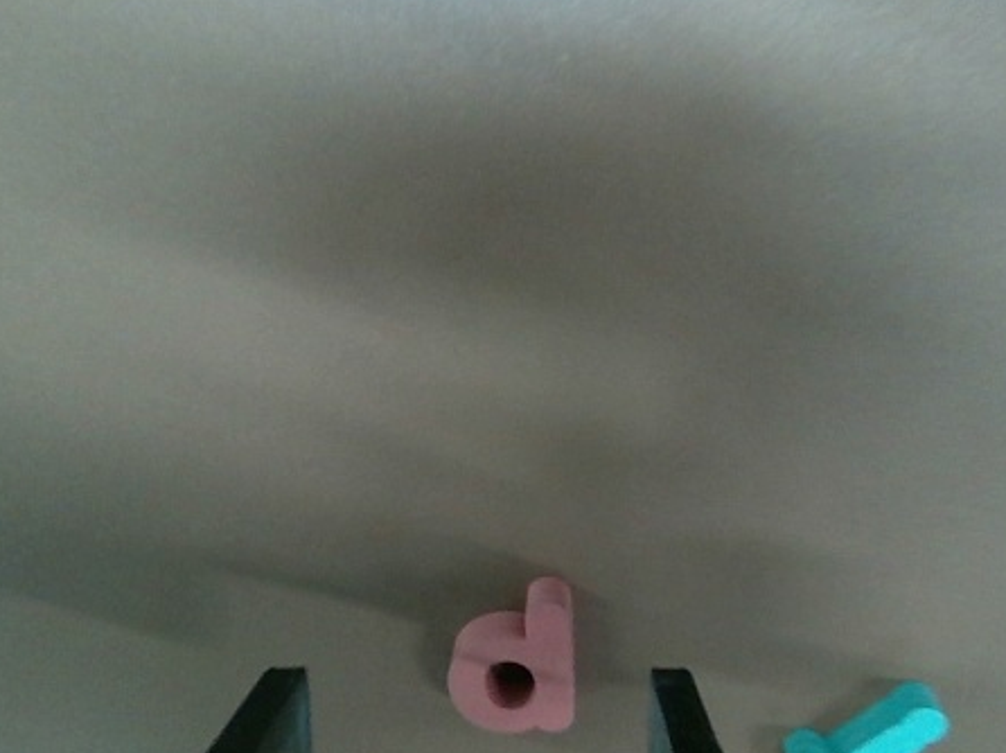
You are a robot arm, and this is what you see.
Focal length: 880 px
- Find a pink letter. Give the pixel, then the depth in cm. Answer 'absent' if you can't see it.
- (517, 659), 17.2 cm
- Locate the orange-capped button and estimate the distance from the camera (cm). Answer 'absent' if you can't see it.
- absent
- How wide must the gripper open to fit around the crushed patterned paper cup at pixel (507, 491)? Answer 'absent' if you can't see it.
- absent
